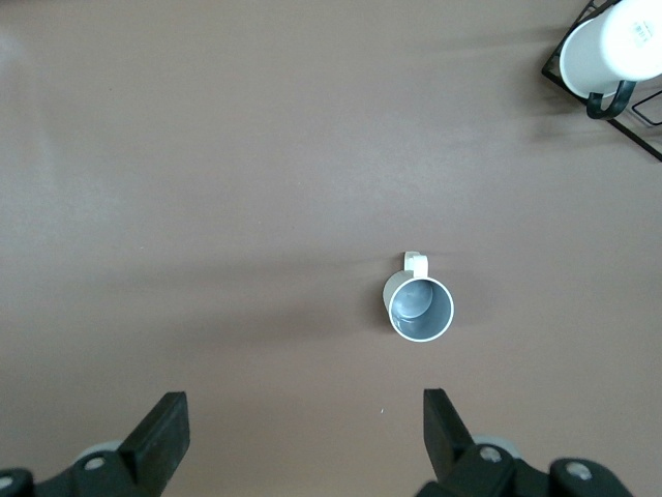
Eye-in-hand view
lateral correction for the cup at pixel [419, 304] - right
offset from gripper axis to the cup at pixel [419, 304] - 141 millimetres right, 69 millimetres down
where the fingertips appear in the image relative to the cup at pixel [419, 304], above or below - below
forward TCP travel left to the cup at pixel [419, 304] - 418 millimetres
